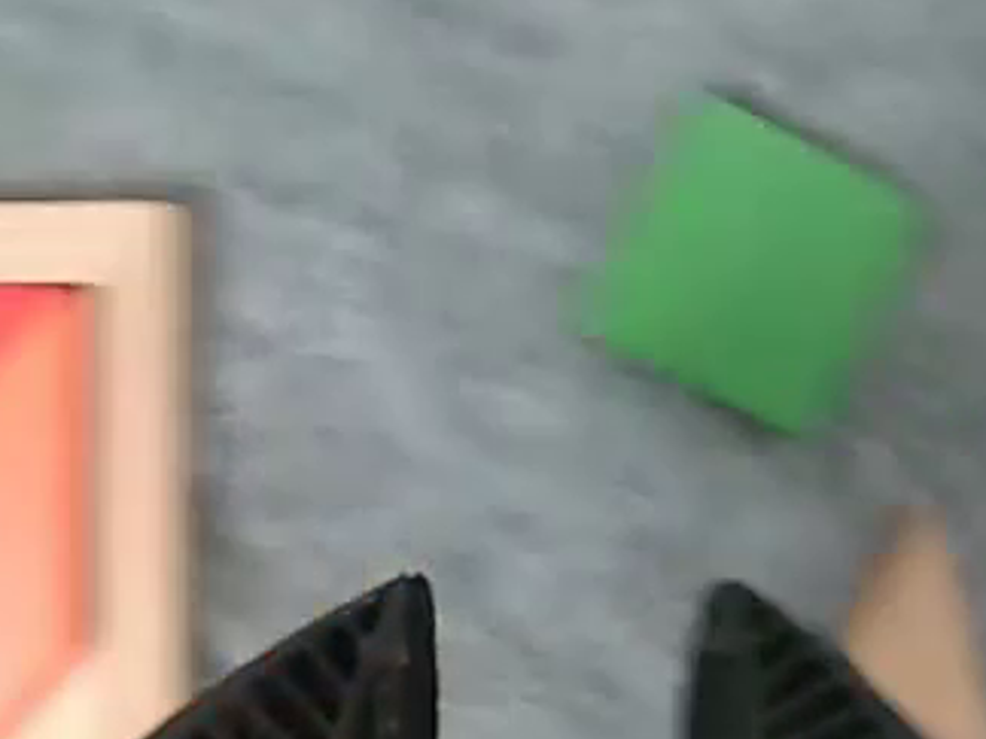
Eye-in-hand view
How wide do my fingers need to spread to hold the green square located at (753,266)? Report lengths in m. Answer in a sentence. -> In reality, the green square located at (753,266) is 0.038 m wide.
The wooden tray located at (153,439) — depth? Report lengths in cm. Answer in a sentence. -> The depth of the wooden tray located at (153,439) is 18.0 cm.
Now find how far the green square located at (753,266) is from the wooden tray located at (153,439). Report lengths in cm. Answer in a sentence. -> The green square located at (753,266) lies at a distance from the wooden tray located at (153,439) of about 8.3 cm.
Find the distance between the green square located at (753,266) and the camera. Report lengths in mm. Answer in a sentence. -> From where the picture was taken, the green square located at (753,266) is about 187 mm away.
